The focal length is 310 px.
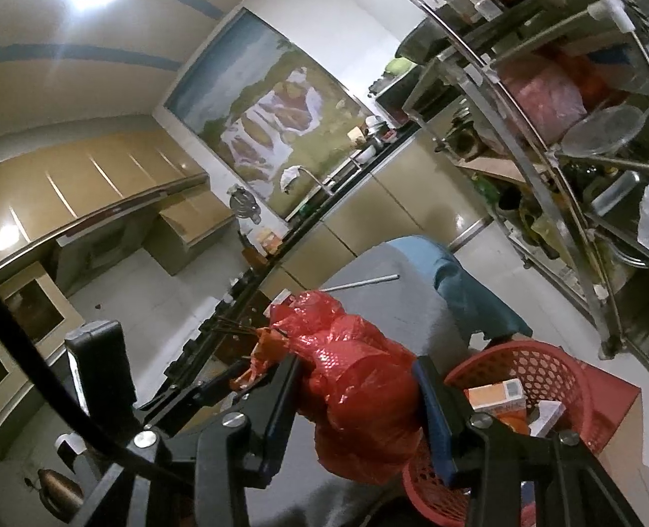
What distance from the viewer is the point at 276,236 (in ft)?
8.392

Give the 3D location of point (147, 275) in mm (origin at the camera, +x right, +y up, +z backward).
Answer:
(-1219, -67, -1848)

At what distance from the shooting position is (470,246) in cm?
171.2

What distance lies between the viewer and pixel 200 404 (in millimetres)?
208

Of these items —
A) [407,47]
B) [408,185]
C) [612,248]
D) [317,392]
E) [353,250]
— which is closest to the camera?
[317,392]

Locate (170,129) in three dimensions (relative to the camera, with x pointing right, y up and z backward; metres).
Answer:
(-1.430, 1.232, -2.367)

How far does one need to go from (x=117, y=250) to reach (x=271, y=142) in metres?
1.429

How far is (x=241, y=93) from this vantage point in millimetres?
2209

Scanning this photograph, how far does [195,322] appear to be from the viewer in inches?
75.93

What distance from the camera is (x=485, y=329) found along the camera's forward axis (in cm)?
48.5

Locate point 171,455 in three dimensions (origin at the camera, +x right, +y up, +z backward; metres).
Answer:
(-0.044, -0.052, -0.065)

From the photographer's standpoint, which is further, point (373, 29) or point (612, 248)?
point (373, 29)

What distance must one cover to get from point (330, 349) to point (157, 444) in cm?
7.1

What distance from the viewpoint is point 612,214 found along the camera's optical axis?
0.370 meters

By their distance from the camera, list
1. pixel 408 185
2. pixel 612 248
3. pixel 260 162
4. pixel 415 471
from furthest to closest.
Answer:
pixel 260 162, pixel 408 185, pixel 612 248, pixel 415 471

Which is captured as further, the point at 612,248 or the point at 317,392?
the point at 612,248

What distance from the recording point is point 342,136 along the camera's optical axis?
222.6cm

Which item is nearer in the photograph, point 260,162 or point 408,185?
point 408,185

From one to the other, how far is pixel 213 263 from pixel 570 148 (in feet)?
8.140

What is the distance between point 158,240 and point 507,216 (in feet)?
6.745

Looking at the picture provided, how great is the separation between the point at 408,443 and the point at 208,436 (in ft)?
0.228

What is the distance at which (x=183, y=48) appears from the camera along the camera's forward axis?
1907 millimetres

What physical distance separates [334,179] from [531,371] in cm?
215.1
